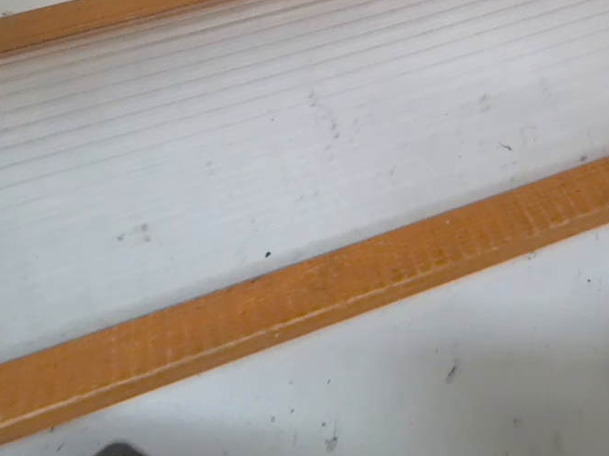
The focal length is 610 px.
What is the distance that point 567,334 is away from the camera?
0.627 feet

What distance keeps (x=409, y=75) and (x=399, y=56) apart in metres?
0.01

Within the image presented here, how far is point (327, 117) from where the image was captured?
0.848ft

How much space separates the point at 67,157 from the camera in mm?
277

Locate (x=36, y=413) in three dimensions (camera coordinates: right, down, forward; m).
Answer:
(-0.075, 0.049, 0.211)

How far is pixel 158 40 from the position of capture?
12.06 inches

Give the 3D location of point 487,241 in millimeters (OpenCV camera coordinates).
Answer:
(61, 4, 197)

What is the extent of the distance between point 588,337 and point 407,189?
81 mm

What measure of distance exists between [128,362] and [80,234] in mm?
65

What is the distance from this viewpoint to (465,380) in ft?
0.63

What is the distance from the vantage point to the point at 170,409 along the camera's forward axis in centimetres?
21.1

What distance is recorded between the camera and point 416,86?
0.26 metres

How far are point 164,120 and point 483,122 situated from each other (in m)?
0.14

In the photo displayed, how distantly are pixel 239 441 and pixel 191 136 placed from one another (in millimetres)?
121

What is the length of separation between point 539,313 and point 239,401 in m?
0.10

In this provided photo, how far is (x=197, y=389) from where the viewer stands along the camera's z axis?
0.696ft

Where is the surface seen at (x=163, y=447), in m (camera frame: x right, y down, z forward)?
(-0.038, 0.059, 0.206)

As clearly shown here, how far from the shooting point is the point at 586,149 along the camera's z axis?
0.22m
